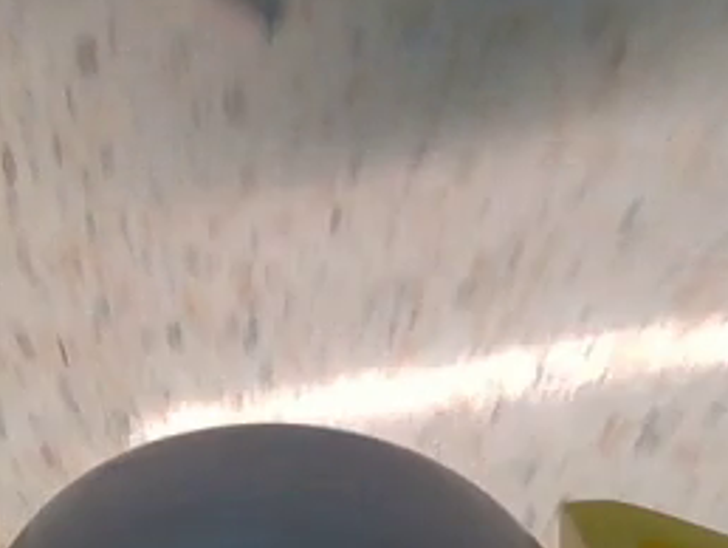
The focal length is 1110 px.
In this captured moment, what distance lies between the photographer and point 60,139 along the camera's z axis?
0.552ft

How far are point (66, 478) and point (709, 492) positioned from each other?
0.343ft

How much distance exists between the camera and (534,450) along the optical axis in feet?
0.57

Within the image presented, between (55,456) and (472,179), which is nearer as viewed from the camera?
(472,179)

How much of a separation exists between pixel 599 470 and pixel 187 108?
8.2 centimetres

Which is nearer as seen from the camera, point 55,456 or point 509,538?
point 509,538

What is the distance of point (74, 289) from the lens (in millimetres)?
178

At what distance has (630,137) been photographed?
6.05 inches

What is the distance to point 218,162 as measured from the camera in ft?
0.54

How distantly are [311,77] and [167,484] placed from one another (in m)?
0.09

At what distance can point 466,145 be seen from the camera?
6.21 inches

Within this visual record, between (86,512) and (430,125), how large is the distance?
89 millimetres

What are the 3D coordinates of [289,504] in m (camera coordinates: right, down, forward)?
(-0.006, 0.016, 0.082)

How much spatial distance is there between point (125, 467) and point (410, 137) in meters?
0.08

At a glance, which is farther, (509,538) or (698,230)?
(698,230)

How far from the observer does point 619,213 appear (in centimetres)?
15.8

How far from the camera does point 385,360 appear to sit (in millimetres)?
173

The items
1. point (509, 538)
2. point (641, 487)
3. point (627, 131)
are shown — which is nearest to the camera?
point (509, 538)

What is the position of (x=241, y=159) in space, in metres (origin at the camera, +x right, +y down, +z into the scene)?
(-0.019, -0.017, 0.164)

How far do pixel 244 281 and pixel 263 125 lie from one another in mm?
25

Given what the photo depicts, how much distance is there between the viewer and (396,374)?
0.570 feet

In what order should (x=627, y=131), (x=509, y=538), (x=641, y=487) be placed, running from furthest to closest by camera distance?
(x=641, y=487)
(x=627, y=131)
(x=509, y=538)

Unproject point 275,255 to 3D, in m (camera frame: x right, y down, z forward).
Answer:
(-0.014, -0.003, 0.169)
